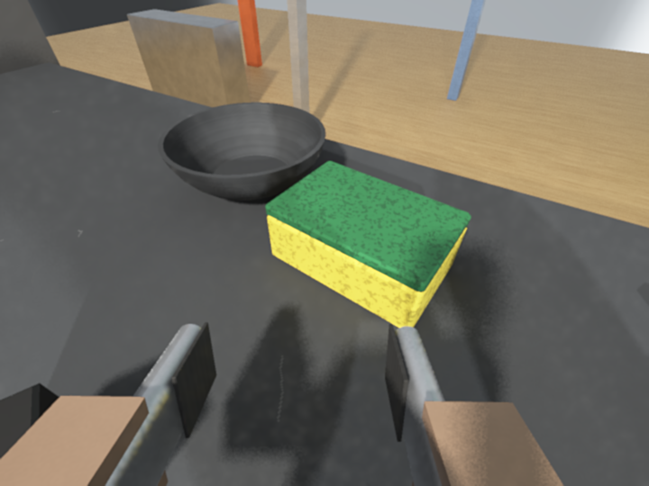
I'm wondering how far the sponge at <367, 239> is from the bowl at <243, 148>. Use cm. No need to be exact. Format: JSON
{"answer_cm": 16}
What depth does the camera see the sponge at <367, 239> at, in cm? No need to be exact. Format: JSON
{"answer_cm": 14}
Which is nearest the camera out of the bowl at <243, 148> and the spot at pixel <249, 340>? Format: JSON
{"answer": "spot at pixel <249, 340>"}
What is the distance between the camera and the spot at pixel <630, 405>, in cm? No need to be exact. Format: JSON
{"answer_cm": 13}
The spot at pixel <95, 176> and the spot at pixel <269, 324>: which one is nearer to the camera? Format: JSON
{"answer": "spot at pixel <269, 324>"}
